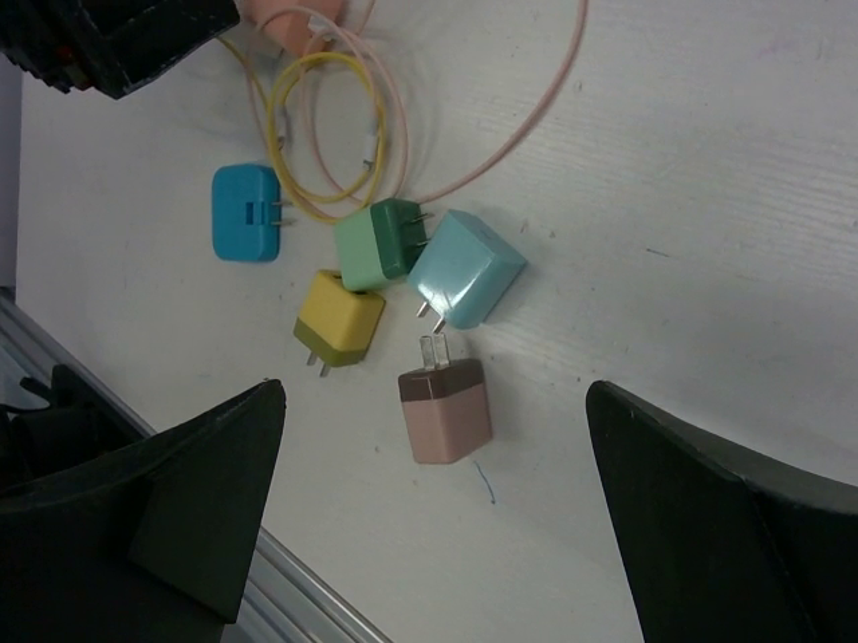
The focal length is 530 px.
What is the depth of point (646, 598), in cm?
10.8
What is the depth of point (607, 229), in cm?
22.8
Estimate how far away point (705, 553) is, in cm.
8.3
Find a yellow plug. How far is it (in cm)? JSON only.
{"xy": [338, 320], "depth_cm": 29.0}
